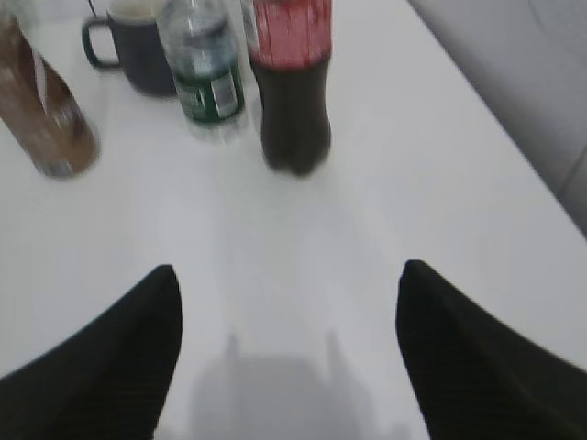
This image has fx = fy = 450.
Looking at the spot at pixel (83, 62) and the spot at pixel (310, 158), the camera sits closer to the spot at pixel (310, 158).
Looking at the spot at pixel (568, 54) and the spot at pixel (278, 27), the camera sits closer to the spot at pixel (278, 27).
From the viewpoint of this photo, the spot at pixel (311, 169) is thirty-eight centimetres away.
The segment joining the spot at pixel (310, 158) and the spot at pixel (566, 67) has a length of twenty-two centimetres.
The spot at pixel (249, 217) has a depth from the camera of thirty-six centimetres.
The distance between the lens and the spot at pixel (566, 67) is thirty-six centimetres.
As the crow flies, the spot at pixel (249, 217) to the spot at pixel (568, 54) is twenty-eight centimetres.
